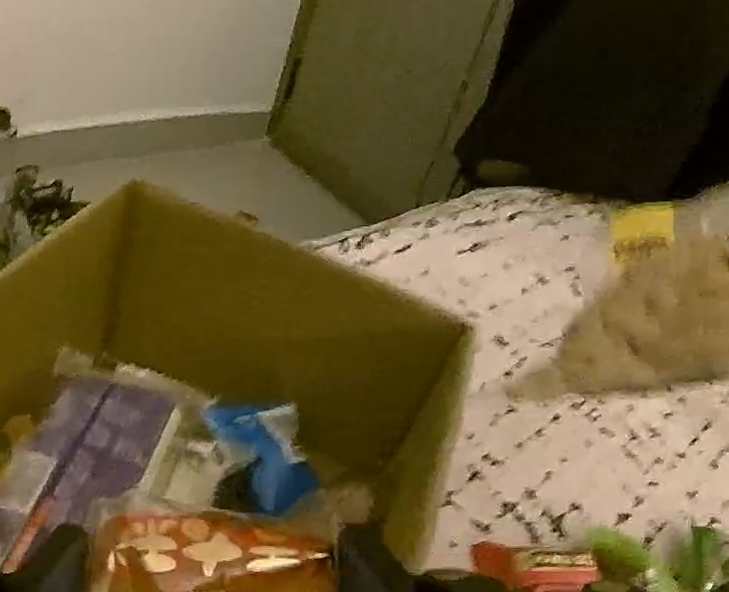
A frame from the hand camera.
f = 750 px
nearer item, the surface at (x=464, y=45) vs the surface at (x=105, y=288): surface at (x=105, y=288)
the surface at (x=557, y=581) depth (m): 0.297
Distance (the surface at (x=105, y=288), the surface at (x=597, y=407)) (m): 0.282
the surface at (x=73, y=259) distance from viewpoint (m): 0.260
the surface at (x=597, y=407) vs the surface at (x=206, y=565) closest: surface at (x=206, y=565)
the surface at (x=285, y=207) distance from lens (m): 1.459
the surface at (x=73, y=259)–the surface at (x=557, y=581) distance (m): 0.239
